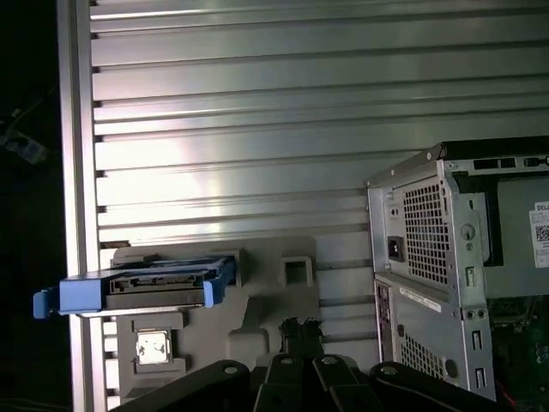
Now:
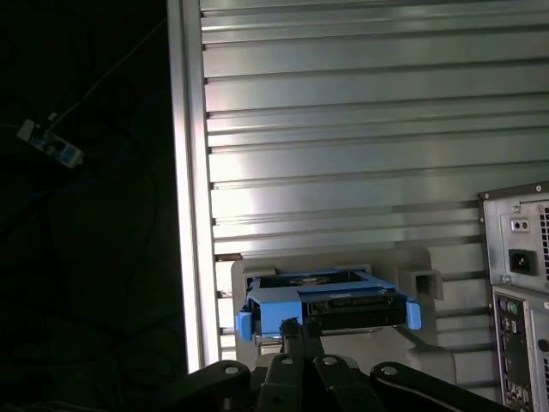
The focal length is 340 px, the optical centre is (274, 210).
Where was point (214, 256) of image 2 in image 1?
[100, 243]
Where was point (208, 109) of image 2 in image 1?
[95, 98]
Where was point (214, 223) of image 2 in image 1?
[100, 211]
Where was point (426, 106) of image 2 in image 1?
[315, 93]
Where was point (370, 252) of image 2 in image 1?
[253, 240]
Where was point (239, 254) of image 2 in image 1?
[125, 242]
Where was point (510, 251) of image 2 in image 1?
[388, 237]
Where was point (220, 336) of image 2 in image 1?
[103, 324]
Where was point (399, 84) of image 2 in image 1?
[287, 72]
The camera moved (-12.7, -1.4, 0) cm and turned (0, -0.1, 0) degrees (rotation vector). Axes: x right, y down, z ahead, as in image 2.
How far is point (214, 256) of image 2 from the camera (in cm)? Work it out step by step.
In image 1: (100, 243)
Lens distortion: small
Corrected for the turn = (100, 243) rotated by (0, 0.1, 0) degrees = (101, 243)
Parallax in x = 101 - 214 = -113 px
Pixels from centre = 101 - 274 = -173 px
Depth = (focal length · move right - pixels from centre · move ahead) / parallax = (340 · (-12.7) - (-173) · 0) / (-113) = (-4318 - 0) / (-113) = -4318 / (-113) = 38.2 cm
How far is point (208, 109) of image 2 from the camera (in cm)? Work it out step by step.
In image 1: (95, 98)
Lens distortion: small
Corrected for the turn = (95, 98) rotated by (0, 0.1, 0) degrees = (96, 98)
Parallax in x = 96 - 208 = -112 px
Pixels from centre = 96 - 274 = -178 px
Depth = (focal length · move right - pixels from centre · move ahead) / parallax = (340 · (-12.7) - (-178) · 0) / (-112) = (-4318 - 0) / (-112) = -4318 / (-112) = 38.6 cm
